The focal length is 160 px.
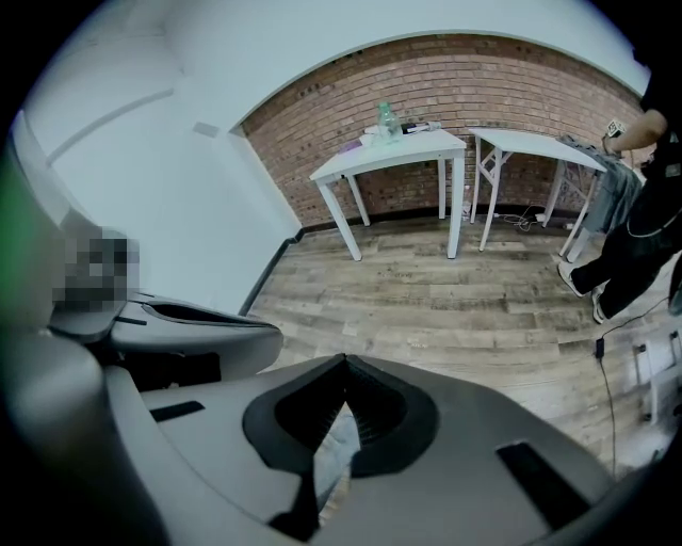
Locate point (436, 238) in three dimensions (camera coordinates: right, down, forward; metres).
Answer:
(0.742, -0.324, 1.185)

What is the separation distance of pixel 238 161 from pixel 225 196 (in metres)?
0.363

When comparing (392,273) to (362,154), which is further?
(392,273)

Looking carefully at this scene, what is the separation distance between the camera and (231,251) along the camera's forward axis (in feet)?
4.313

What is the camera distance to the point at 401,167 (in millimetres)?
1114

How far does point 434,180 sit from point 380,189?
1.521 ft

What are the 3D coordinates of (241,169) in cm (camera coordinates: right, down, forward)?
(-100.3, -105.4, 121.3)

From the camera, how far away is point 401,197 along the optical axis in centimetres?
132.3

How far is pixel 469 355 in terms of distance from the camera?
0.644 meters

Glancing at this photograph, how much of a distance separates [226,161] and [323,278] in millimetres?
1488

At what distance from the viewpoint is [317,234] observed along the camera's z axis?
6.193 feet

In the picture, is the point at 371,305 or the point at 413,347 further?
the point at 371,305

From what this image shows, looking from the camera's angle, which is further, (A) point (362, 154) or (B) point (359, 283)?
(B) point (359, 283)

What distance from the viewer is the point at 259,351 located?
0.296 ft

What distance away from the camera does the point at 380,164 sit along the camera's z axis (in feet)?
2.227

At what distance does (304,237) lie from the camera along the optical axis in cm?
195.6

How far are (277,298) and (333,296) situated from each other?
0.590m

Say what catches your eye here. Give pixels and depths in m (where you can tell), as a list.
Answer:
- white table [389,156]: 0.627 m
- greenish bottle [383,116]
